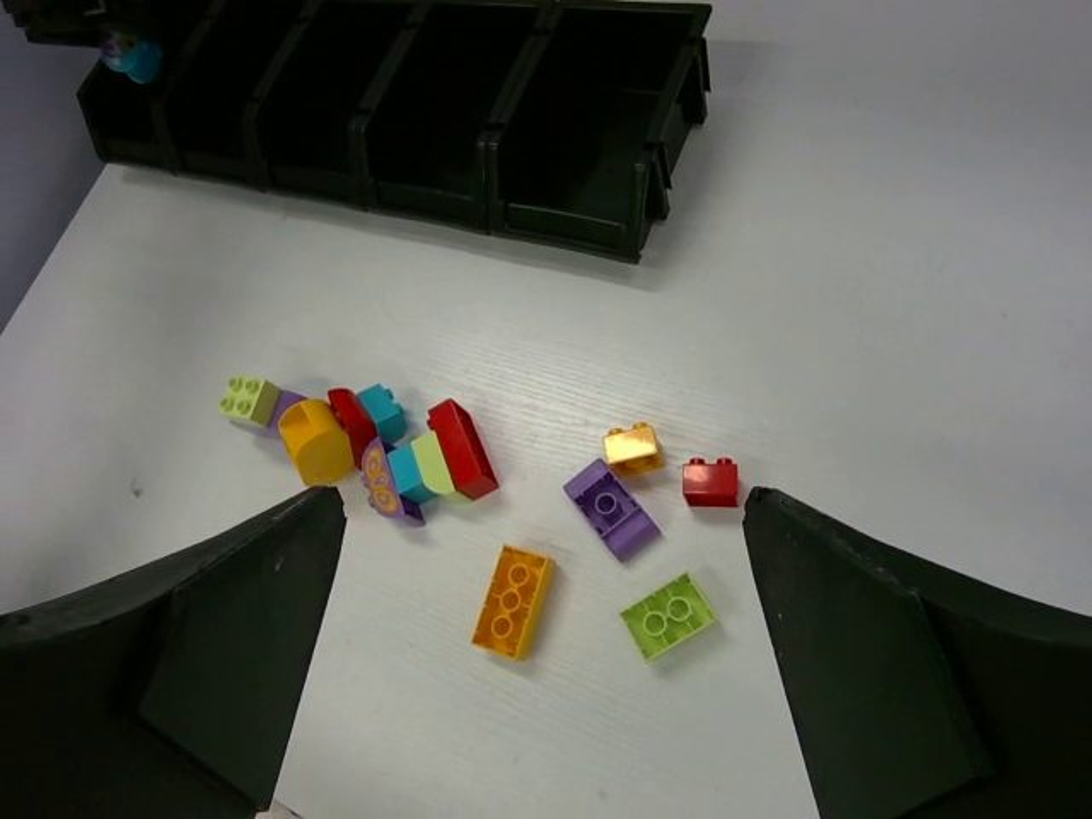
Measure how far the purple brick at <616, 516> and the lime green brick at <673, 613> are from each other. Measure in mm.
67mm
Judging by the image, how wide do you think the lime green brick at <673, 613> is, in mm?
30mm
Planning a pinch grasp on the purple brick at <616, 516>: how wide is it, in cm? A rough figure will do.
3cm
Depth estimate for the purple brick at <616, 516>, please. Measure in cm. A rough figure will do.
42cm
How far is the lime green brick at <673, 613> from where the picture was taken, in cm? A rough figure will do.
39cm
